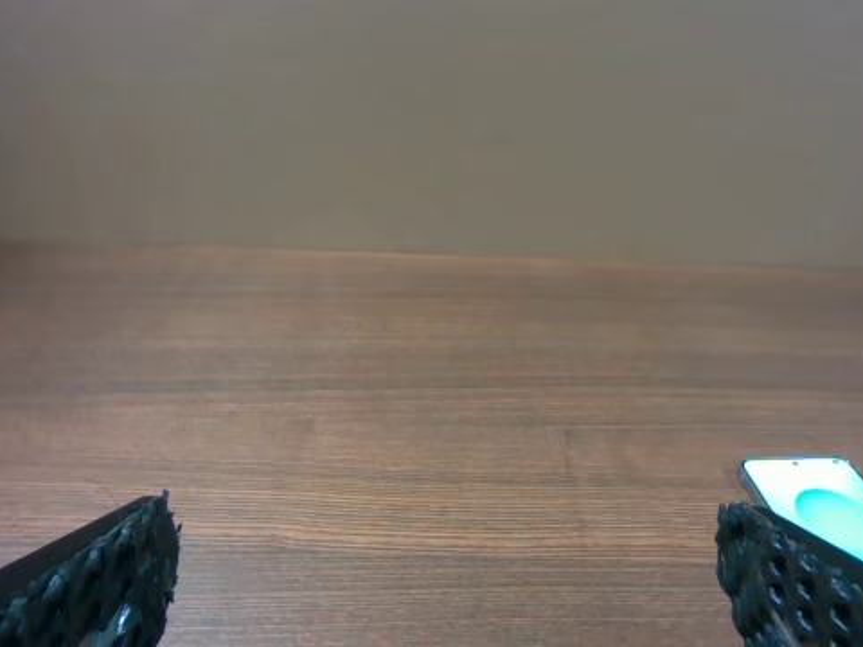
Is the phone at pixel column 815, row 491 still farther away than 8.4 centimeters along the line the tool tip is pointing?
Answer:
yes
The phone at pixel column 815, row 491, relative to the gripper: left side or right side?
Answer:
right
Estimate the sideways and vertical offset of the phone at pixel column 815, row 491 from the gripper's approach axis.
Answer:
right: 20.7 centimeters / down: 16.3 centimeters
